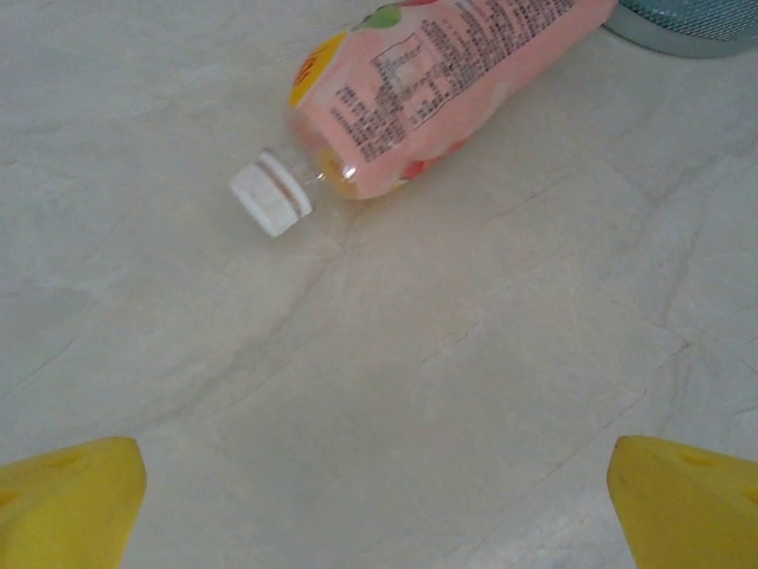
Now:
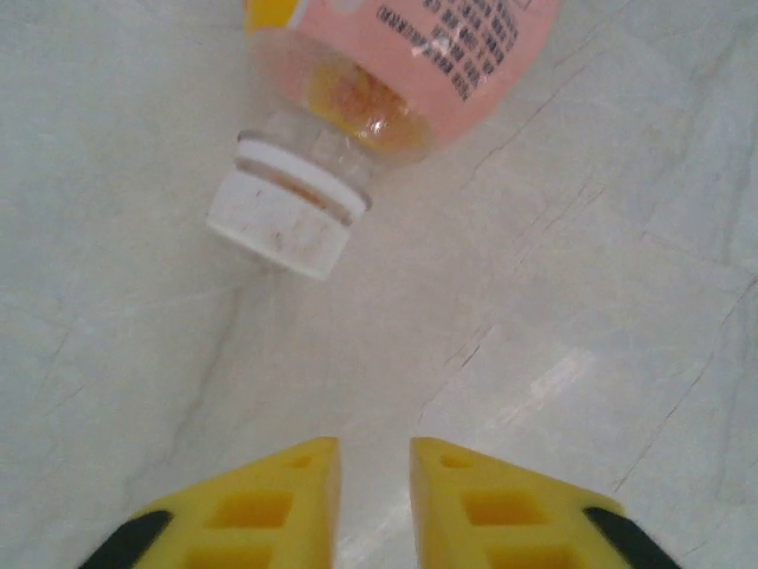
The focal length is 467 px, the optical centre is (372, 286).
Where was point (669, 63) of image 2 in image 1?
[630, 185]
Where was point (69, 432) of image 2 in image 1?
[214, 313]
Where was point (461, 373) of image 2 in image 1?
[452, 348]
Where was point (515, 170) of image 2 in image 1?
[512, 228]
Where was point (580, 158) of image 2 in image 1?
[558, 231]
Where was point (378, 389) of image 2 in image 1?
[396, 341]
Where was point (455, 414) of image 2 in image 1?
[443, 374]
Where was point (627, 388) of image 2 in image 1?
[573, 395]
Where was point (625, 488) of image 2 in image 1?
[562, 472]
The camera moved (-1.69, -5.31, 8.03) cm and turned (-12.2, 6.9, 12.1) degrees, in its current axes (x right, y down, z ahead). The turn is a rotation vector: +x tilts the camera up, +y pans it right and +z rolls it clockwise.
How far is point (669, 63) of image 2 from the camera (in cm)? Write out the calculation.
Match in image 1: (630, 185)
Lens distortion: small
Corrected for the turn = (630, 185) rotated by (12.2, -6.9, -12.1) degrees = (541, 35)
Disparity in x = 541 - 669 = -128 px
Pixels from centre = 541 - 372 = 169 px
Depth = (focal length * move right - pixels from centre * move ahead) / disparity = (467 * (-1.69) - 169 * 8.03) / (-128) = (-789.23 - 1357.07) / (-128) = -2146.3 / (-128) = 16.8 cm
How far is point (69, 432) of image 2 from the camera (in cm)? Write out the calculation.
Match in image 1: (214, 313)
Lens distortion: small
Corrected for the turn = (214, 313) rotated by (12.2, -6.9, -12.1) degrees = (147, 253)
Disparity in y = 253 - 432 = -179 px
Pixels from centre = 253 - 286 = -33 px
Depth = (focal length * move down - pixels from centre * move ahead) / disparity = (467 * (-5.31) - (-33) * 8.03) / (-179) = (-2479.77 - (-264.99)) / (-179) = -2214.78 / (-179) = 12.4 cm
